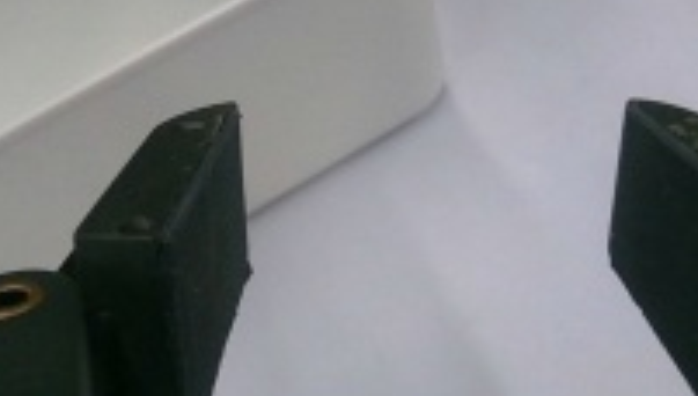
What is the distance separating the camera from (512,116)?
0.921 feet

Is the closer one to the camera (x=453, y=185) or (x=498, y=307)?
(x=498, y=307)

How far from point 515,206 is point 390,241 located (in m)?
0.04

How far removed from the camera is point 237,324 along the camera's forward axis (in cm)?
26.7

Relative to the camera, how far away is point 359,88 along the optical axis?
0.846 ft

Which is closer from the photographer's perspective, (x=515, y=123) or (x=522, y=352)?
(x=522, y=352)

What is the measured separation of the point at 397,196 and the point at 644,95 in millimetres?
97

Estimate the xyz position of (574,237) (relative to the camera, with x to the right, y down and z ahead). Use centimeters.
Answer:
(7.5, 1.3, 24.9)

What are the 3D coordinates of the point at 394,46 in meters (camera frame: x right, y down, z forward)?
(0.015, -0.051, 0.251)

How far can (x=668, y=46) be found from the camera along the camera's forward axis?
27.7cm

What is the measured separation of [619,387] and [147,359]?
177mm

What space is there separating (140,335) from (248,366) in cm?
18.5

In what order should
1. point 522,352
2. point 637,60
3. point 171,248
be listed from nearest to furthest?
1. point 171,248
2. point 522,352
3. point 637,60

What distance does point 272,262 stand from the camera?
0.28 metres

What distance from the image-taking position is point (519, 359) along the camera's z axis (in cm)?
23.3

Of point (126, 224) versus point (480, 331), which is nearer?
point (126, 224)

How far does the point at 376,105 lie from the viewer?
10.62 inches

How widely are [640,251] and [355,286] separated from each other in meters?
0.17

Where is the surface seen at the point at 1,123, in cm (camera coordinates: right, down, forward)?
(-14.0, -3.0, 30.9)

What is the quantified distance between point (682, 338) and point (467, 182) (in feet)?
0.59

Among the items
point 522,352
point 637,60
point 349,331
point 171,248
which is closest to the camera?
point 171,248

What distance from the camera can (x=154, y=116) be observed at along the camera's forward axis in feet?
0.74

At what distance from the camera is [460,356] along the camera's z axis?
23.9cm
